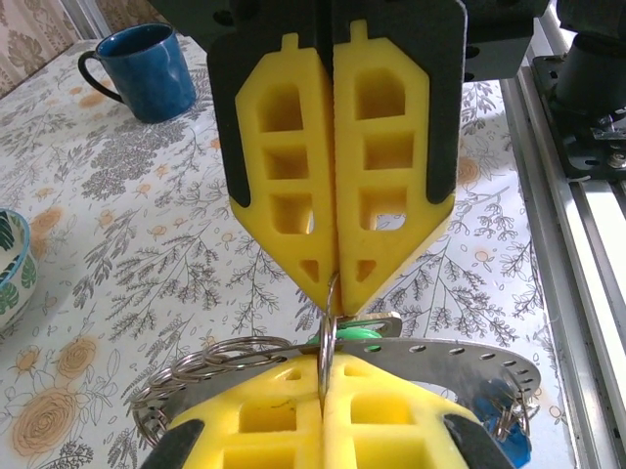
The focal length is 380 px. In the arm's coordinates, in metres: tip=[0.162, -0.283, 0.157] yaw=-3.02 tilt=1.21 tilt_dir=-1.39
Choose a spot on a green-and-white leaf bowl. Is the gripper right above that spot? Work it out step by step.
Green-and-white leaf bowl: pixel (18, 263)
Where the gripper would land: (323, 374)
Offset right in the picture ≈ -0.225 m
Offset up in the picture ≈ 0.126 m
Picture right, in the arm's axes = (cos(yaw), sin(yaw)) = (cos(-3.02), sin(-3.02)) = (-0.993, -0.121)
Picture up, in the arm's axes = (-sin(yaw), cos(yaw)) = (0.121, -0.993)
Move = offset right × picture right + offset up × picture up = -0.225 × (-0.993, -0.121) + 0.126 × (0.121, -0.993) = (0.239, -0.098) m
Goal = tip + move = (0.162, -0.283) + (0.239, -0.098) = (0.401, -0.381) m
Length of the move = √(0.239² + (-0.098)²) = 0.258 m
Lined up (within 0.02 m)? 0.258 ≥ 0.02, so no
